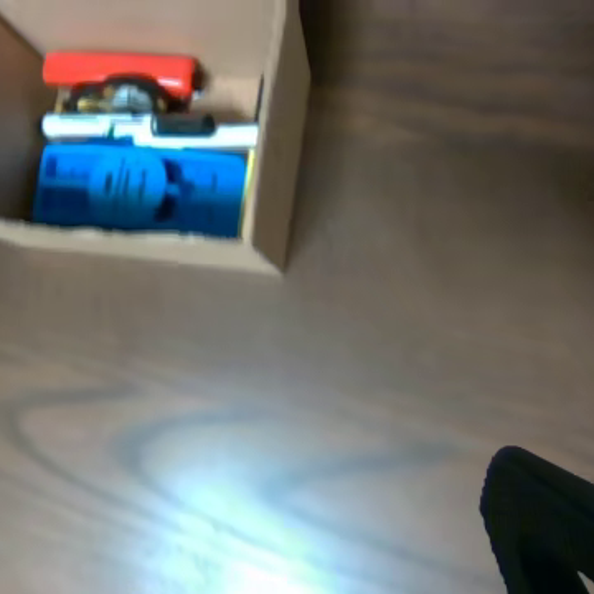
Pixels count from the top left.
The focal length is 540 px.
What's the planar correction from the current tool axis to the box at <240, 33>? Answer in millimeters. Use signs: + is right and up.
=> (6, 81)
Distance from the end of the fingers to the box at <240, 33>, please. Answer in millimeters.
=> 284
